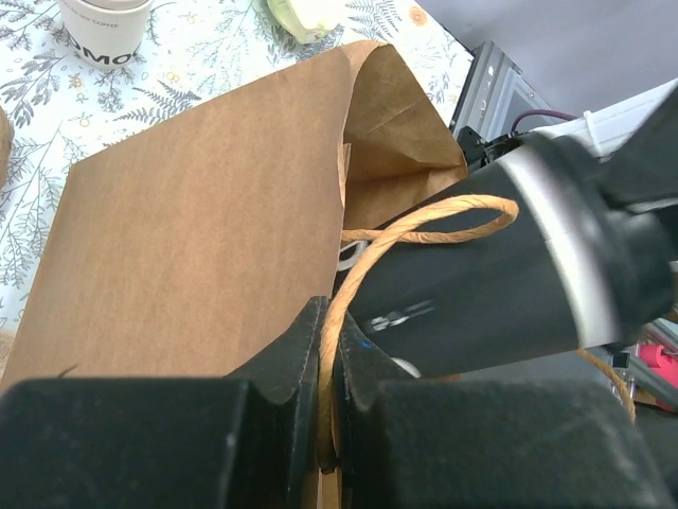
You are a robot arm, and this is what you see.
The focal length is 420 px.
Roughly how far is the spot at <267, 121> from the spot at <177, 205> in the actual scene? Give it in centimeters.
Approximately 7.1 cm
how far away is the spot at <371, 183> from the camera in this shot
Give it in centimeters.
Approximately 31.2 cm
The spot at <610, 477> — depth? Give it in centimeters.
Approximately 2.9 cm
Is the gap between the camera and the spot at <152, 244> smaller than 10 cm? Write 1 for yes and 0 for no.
0
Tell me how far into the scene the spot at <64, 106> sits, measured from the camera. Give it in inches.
Approximately 15.9 in
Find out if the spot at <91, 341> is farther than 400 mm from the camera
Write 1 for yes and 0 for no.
0
